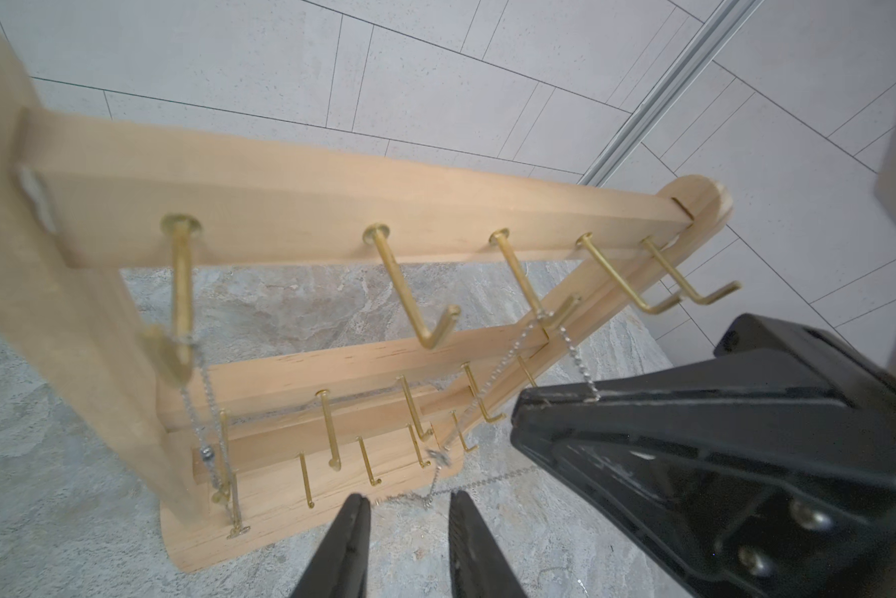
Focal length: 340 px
to point at the brass hook located at (375, 234) how must the gripper move in left right and up down
Answer in cm. Round it.
Slide 1 centimeter left and 7 centimeters up.
Work out how far the brass hook located at (375, 234) is from the camera's viewpoint. Answer in cm. Round it.
8 centimeters from the camera.
